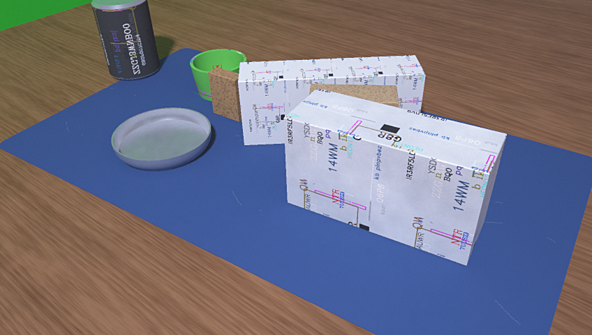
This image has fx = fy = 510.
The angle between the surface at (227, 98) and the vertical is 0°.
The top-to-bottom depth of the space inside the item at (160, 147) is 1.4cm.
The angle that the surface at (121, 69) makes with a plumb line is 0°.
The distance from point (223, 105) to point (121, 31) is 18.8cm.
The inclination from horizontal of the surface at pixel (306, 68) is 0°.
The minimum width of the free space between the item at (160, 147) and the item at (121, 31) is 12.8cm.
